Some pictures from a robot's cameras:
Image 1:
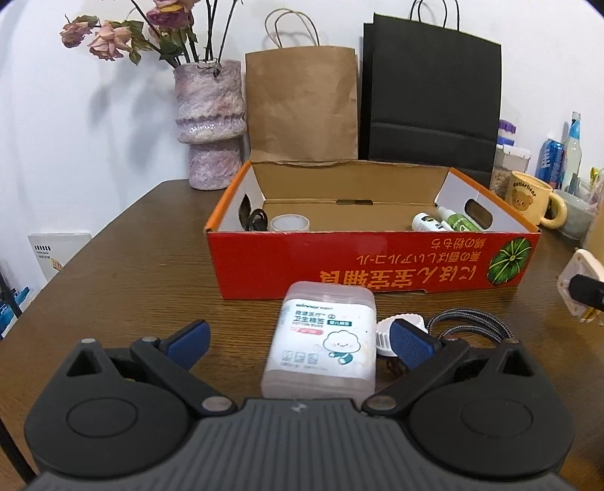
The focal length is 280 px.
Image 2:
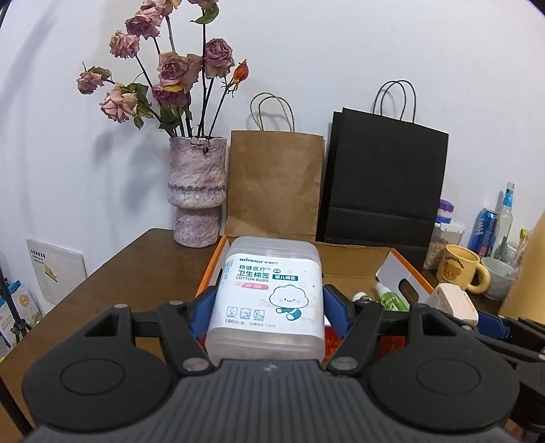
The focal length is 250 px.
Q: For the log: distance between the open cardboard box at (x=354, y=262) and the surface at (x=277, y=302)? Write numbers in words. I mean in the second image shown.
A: Forty-one centimetres.
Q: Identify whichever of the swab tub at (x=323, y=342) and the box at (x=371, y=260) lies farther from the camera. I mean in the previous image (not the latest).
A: The box.
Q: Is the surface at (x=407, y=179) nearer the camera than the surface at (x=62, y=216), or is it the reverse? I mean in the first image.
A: The surface at (x=407, y=179).
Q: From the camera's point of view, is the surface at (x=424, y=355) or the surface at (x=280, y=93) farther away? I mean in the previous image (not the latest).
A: The surface at (x=280, y=93).
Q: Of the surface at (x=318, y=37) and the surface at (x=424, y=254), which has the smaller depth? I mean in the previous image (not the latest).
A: The surface at (x=424, y=254).
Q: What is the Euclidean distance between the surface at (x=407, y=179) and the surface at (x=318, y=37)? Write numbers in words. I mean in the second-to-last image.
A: Thirty-three centimetres.
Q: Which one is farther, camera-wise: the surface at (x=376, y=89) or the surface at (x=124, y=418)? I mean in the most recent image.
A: The surface at (x=376, y=89).
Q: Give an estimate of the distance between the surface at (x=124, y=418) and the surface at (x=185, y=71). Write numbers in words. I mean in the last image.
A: Forty-six centimetres.
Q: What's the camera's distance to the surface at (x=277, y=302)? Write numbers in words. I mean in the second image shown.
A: Eleven centimetres.
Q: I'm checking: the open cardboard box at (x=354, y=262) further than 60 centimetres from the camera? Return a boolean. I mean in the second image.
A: False
